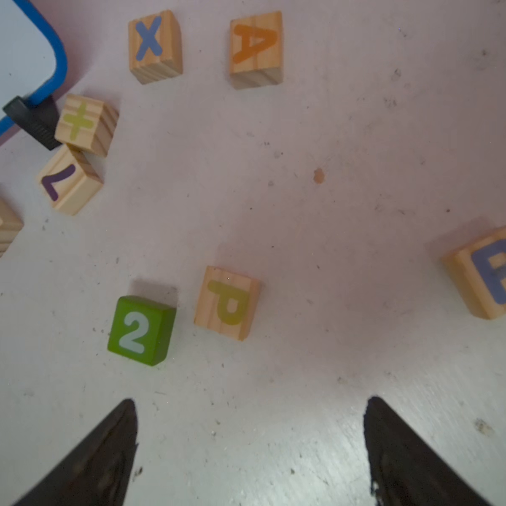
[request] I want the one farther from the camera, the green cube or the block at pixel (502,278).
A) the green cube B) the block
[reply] A
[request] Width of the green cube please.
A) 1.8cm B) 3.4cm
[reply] B
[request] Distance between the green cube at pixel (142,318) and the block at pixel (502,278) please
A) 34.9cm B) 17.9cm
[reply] B
